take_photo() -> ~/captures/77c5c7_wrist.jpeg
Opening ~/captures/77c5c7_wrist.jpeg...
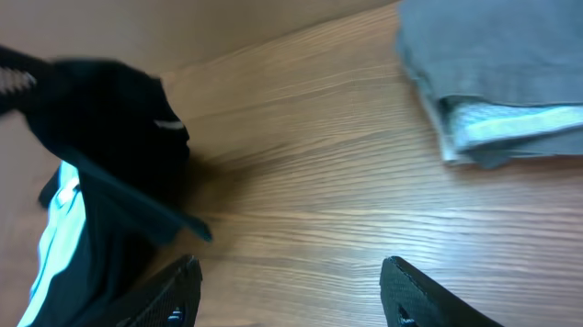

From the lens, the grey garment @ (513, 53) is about 31.0cm away.
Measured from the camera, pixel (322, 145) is 48.8cm away.
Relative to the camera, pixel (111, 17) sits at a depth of 61.0cm.
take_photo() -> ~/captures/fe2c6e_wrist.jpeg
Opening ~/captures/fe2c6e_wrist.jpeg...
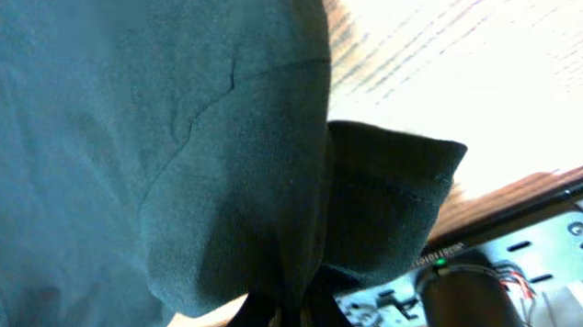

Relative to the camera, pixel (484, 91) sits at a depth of 19.7cm.
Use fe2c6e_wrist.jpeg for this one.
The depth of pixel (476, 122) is 20.8cm.
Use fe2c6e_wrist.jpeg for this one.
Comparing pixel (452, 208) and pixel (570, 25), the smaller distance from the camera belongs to pixel (570, 25).
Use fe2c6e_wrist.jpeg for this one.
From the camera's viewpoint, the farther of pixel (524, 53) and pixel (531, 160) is pixel (531, 160).
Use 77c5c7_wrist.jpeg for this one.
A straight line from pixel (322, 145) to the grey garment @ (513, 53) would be 26.9cm long.
